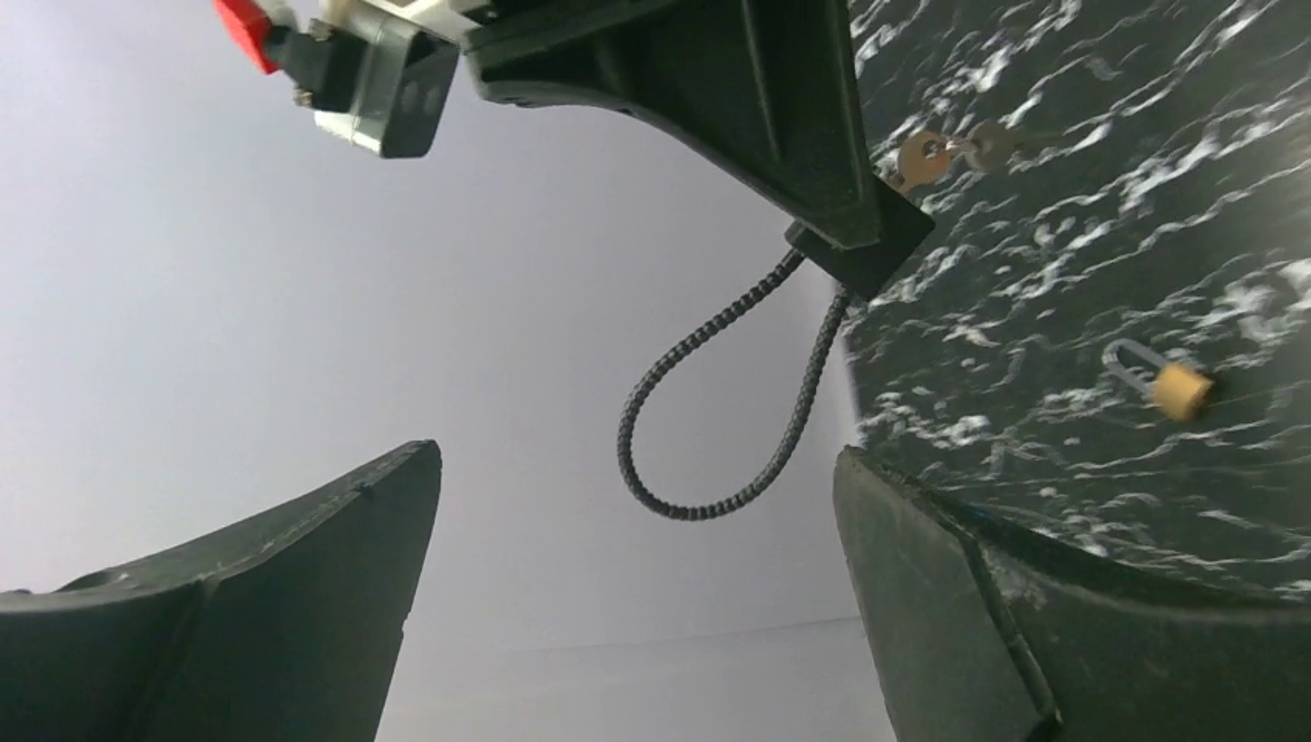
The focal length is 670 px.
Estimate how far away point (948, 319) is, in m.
0.639
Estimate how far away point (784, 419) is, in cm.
80.3
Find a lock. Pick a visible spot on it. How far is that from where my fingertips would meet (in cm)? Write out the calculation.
Where the fingertips would meet: pixel (632, 457), depth ≈ 14.9 cm
Lock: pixel (1177, 390), depth ≈ 42.2 cm
Forward = object depth - fingertip depth = 42.2 - 14.9 = 27.3 cm
Right of the fingertips ≈ 34.4 cm
Down from the fingertips ≈ -0.9 cm
Straight-line distance = √(forward² + right² + down²) = √(27.3² + 34.4² + (-0.9)²) = 43.9 cm
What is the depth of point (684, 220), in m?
0.830
